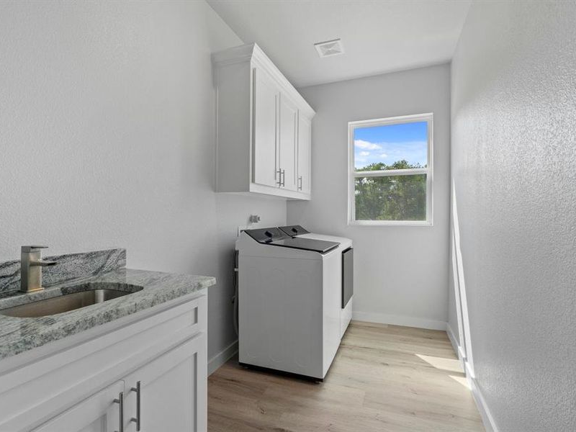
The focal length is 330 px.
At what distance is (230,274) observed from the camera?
262 centimetres

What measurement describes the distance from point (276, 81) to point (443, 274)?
96.5 inches

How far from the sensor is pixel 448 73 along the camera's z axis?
3291mm

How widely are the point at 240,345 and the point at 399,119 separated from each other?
107 inches

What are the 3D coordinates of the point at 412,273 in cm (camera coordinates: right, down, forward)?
(129, 59, 343)

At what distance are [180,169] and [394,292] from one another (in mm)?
2554

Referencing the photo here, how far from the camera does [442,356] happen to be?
109 inches

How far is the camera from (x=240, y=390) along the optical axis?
7.12 feet

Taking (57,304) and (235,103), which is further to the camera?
(235,103)

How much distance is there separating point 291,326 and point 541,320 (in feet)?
4.99

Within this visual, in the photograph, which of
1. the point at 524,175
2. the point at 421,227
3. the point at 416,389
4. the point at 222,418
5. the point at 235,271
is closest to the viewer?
the point at 524,175

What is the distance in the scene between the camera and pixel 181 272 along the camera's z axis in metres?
2.09

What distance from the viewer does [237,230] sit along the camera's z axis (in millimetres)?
2729

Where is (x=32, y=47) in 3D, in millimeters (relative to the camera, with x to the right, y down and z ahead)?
(-1000, -661, 1263)

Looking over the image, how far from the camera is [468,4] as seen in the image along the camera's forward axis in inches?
93.7

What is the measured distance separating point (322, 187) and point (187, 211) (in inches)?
76.8

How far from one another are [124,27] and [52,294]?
4.46ft

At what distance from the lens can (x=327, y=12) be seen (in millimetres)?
2412

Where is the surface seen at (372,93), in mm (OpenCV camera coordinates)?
(909, -1316, 3566)

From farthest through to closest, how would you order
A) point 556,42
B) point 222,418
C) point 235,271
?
point 235,271, point 222,418, point 556,42

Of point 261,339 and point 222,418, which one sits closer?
point 222,418

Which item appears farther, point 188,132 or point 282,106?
point 282,106

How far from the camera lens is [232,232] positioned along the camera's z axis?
2664 millimetres
